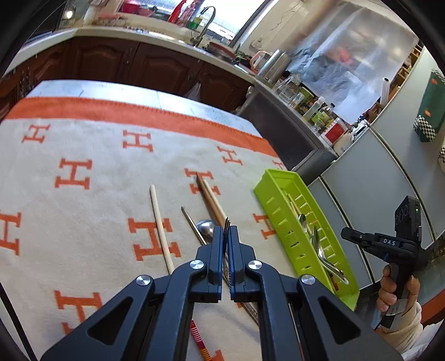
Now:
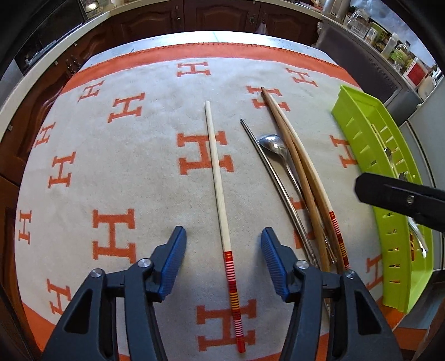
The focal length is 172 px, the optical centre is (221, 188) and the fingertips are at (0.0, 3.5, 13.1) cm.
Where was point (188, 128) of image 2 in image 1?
[137, 213]
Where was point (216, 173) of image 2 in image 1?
[168, 260]
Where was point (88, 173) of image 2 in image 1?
[40, 247]
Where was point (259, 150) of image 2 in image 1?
[199, 236]
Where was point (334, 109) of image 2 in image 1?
[257, 188]
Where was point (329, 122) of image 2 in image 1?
[252, 201]
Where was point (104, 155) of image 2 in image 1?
[56, 230]
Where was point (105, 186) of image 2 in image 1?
[63, 266]
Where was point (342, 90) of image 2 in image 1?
[266, 173]
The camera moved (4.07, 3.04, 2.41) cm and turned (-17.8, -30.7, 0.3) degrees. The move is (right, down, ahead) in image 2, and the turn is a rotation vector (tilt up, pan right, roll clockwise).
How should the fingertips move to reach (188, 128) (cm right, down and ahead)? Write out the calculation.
Match in image 1: (137, 213)
Lens distortion: too large to triangulate
Depth ≈ 16.0 cm
Right of the camera ≈ -3.2 cm
Down from the camera ≈ -6.0 cm
From the fingertips = (right, down, depth) - fingertips = (-3.2, -6.0, 16.0) - (0.0, 3.5, 13.1) = (-3.2, -9.5, 2.9) cm
Between the fingers? no
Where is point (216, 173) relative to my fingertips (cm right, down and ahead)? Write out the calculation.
Match in image 1: (168, 260)
Lens distortion: too large to triangulate
Depth ≈ 14.2 cm
Right of the camera = (x - centre x) · depth / focal length = (216 - 221) · 14.2 / 172 = -0.4 cm
Down from the camera = (y - centre y) · depth / focal length = (173 - 188) · 14.2 / 172 = -1.2 cm
From the fingertips = (right, down, depth) - fingertips = (-0.4, -1.2, 14.2) - (0.0, 3.5, 13.1) = (-0.4, -4.7, 1.1) cm
Between the fingers? no
